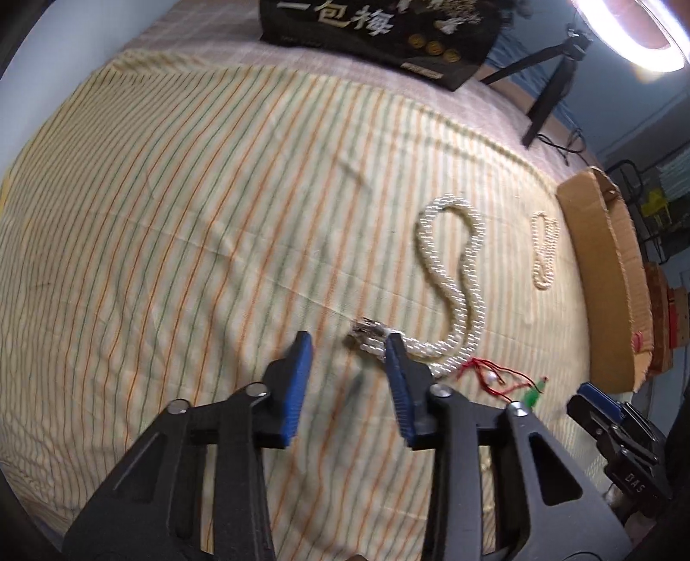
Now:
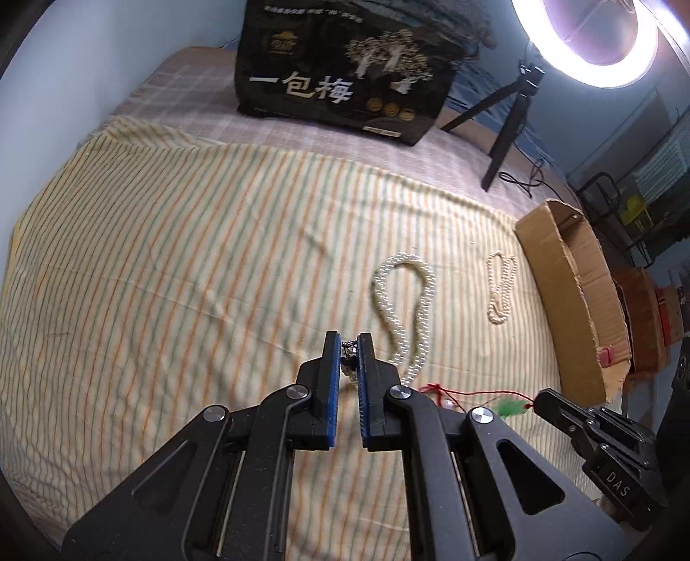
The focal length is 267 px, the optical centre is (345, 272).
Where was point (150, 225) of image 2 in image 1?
[150, 149]
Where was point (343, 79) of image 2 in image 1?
[384, 10]
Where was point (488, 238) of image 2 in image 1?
[532, 196]
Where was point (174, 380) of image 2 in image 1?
[166, 337]
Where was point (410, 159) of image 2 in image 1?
[452, 103]
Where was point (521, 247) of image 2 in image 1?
[562, 211]
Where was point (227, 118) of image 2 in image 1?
[248, 46]
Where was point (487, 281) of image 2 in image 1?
[531, 241]
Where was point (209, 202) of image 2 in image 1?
[224, 122]
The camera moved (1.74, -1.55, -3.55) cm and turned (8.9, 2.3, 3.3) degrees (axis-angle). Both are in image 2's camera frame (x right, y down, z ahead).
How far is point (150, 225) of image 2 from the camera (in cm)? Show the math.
Match in image 1: (150, 149)
Lens distortion: too large to triangulate
Depth by eye ~ 16.5 cm
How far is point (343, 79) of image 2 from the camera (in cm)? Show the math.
Match in image 1: (384, 10)
Lens distortion: too large to triangulate
Depth by eye ~ 22.8 cm
